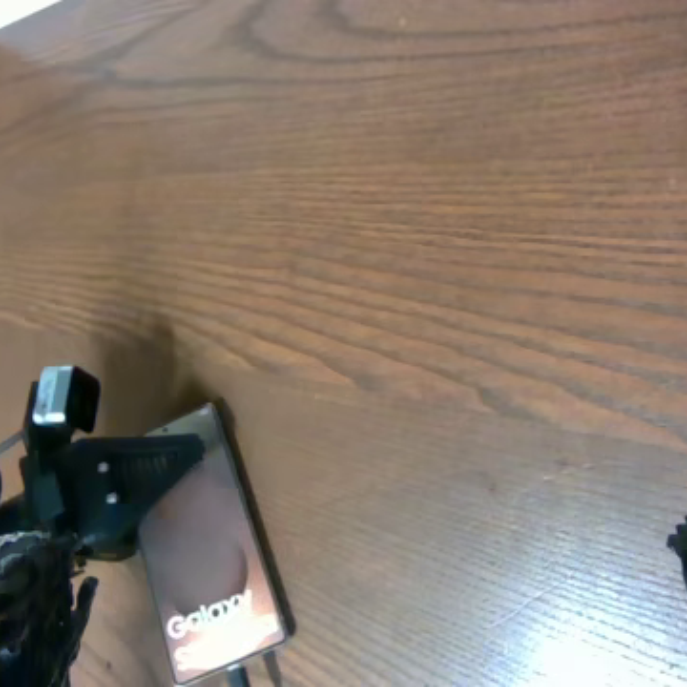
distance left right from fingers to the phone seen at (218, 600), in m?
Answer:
left 0.089 m
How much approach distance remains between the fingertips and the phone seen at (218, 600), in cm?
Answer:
~21.8 cm
